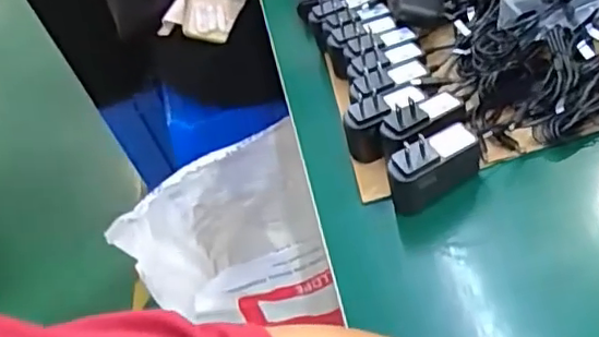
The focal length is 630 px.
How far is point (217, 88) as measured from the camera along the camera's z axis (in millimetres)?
1205

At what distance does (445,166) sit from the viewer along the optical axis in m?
0.457

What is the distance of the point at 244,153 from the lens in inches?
38.07

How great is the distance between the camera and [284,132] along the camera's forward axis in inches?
41.55

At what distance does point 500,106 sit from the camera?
515mm

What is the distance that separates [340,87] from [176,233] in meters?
0.439

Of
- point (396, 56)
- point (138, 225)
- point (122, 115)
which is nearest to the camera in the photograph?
point (396, 56)

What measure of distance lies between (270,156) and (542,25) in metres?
0.528

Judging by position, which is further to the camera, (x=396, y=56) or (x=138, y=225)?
(x=138, y=225)

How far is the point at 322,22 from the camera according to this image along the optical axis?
63.6cm

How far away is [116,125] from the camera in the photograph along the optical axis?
5.429 ft

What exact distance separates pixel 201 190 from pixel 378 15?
44.1 centimetres

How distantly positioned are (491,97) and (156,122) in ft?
3.888

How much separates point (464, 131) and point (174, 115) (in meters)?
0.854

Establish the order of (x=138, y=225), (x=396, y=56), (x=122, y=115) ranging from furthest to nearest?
(x=122, y=115) > (x=138, y=225) > (x=396, y=56)

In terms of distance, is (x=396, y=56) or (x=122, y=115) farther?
(x=122, y=115)

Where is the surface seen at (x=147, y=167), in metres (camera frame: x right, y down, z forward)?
(-0.364, -0.009, 1.670)

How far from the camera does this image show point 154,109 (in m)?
1.575

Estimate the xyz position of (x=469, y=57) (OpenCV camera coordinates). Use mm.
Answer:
(148, -97, 533)

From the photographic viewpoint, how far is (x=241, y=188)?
39.21 inches

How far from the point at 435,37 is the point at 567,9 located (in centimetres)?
13.3

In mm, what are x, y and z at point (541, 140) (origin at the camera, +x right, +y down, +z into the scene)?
(192, -21, 483)
